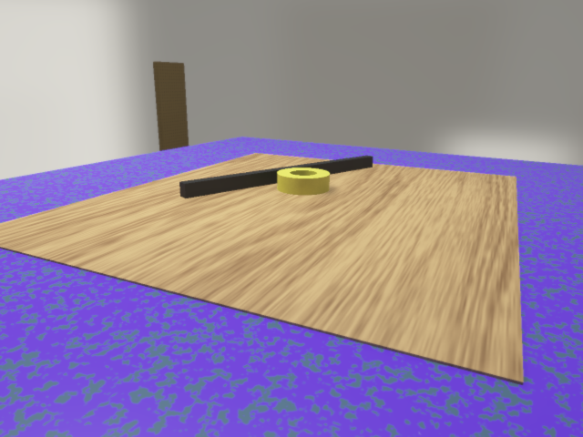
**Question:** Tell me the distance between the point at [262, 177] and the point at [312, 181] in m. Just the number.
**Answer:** 0.071

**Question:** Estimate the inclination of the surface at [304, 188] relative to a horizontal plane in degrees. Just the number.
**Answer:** 90

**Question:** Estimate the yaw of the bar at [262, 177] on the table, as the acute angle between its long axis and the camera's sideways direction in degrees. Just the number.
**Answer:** 39

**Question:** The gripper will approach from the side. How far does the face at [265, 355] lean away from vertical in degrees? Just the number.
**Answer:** 90

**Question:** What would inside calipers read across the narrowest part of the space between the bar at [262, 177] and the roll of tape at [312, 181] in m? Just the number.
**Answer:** 0.010

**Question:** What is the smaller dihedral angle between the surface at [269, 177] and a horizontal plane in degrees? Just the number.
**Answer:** 89

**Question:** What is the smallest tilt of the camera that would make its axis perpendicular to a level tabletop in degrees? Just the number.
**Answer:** 73

